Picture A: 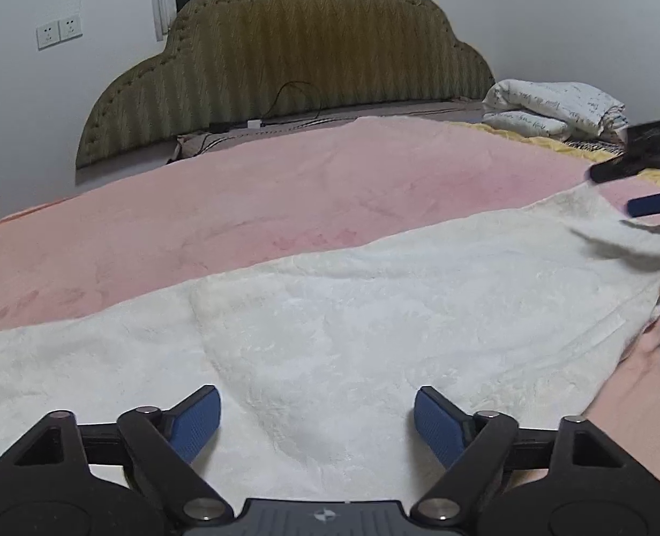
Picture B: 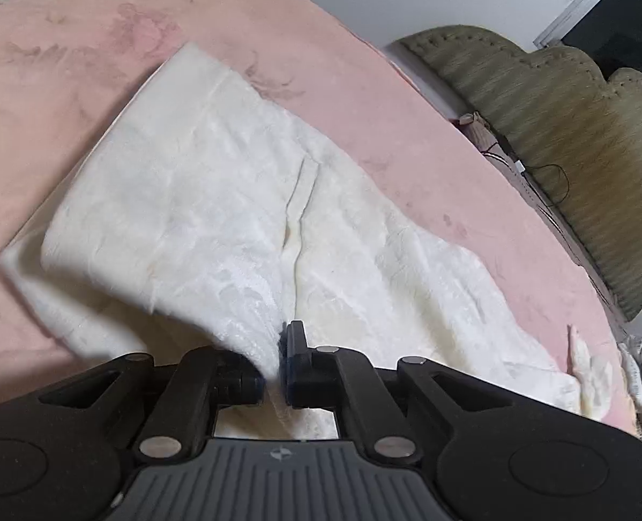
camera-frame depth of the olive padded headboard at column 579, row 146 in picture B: 135 centimetres
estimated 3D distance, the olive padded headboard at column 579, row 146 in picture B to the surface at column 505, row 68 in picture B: 48 centimetres
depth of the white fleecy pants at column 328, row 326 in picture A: 19 centimetres
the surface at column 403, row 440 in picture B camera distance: 7 centimetres
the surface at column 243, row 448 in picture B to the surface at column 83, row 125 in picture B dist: 17 centimetres
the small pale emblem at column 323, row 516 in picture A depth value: 6 centimetres
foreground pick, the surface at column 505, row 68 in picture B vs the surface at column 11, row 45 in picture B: the surface at column 11, row 45 in picture B
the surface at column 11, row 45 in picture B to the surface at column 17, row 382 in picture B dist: 18 centimetres
